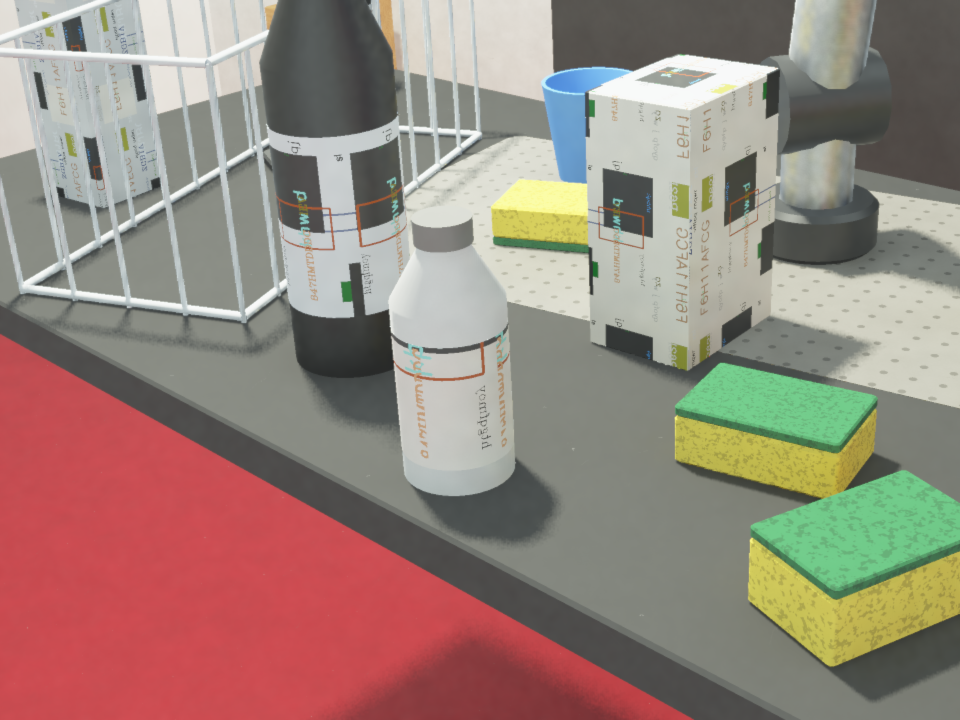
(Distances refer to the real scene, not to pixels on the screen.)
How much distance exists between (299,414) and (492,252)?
0.851 feet

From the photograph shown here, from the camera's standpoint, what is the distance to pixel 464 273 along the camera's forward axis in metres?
0.684

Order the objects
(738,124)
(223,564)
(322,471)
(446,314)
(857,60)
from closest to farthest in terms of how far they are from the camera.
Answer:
1. (446,314)
2. (322,471)
3. (738,124)
4. (857,60)
5. (223,564)

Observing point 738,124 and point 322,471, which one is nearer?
point 322,471

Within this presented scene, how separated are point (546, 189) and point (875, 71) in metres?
0.248

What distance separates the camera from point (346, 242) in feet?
2.667

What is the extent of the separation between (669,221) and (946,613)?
0.286 meters

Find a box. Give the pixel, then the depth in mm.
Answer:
(681, 206), 791 mm

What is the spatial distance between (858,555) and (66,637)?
182.6 cm

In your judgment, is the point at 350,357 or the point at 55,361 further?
the point at 55,361

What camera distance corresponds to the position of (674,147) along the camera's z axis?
2.557ft

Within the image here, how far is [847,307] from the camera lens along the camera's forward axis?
901 millimetres

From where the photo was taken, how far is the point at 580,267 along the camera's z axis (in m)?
0.985

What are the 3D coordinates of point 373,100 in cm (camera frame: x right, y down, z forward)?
(-5.9, -14.5, 78.8)

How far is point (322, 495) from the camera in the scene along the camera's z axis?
0.761 metres

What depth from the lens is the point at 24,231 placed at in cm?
111.6

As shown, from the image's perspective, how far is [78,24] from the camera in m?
1.093

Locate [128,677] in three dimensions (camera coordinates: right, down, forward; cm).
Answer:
(-52.1, 47.1, 209.4)
